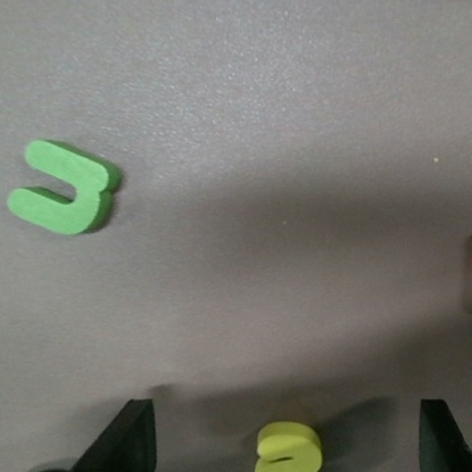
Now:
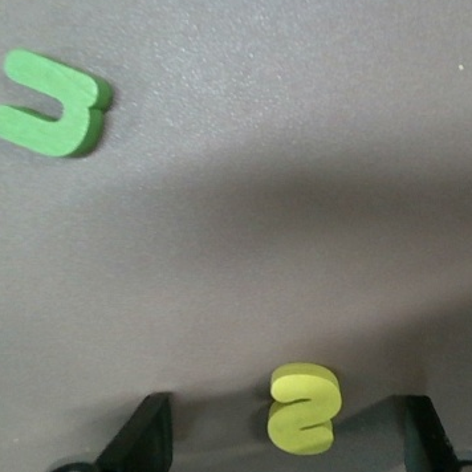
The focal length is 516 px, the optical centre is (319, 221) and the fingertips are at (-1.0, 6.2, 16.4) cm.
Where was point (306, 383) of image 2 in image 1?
[289, 443]
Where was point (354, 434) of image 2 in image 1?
out of view
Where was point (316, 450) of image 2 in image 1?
out of view
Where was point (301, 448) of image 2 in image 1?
out of view
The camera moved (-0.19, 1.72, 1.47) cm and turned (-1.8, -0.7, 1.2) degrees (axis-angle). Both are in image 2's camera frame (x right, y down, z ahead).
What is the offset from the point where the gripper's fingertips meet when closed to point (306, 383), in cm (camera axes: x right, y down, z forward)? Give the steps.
Match in image 1: (289, 443)
Lens distortion: small
Without the rotation = (289, 443) rotated by (1.8, 0.7, -1.2) degrees = (300, 424)
Parallax in y = 424 - 383 = 41 px
Pixels from centre = 424 - 221 = 203 px
Depth = (focal length * move down - pixels from centre * move ahead) / parallax = (516 * 1.72 - 203 * 1.47) / 41 = (887.52 - 298.41) / 41 = 589.11 / 41 = 14.4 cm
Right of the camera = (x - centre x) * depth / focal length = (306 - 319) * 14.4 / 516 = -0.4 cm
Down from the camera = (y - centre y) * depth / focal length = (383 - 221) * 14.4 / 516 = 4.5 cm
From the fingertips = (right, down, depth) - fingertips = (-0.4, 4.5, 14.4) - (-1.0, 6.2, 16.4) = (0.6, -1.7, -2.0) cm
Between the fingers? no
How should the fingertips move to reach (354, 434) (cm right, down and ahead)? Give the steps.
Match in image 1: out of view, so can't triangulate
Depth: about 15.2 cm
Right of the camera = (x - centre x) * depth / focal length = (354 - 319) * 15.2 / 516 = 1.0 cm
Down from the camera = (y - centre y) * depth / focal length = (434 - 221) * 15.2 / 516 = 6.3 cm
From the fingertips = (right, down, depth) - fingertips = (1.0, 6.3, 15.2) - (-1.0, 6.2, 16.4) = (2.0, 0.1, -1.2) cm
Between the fingers? maybe
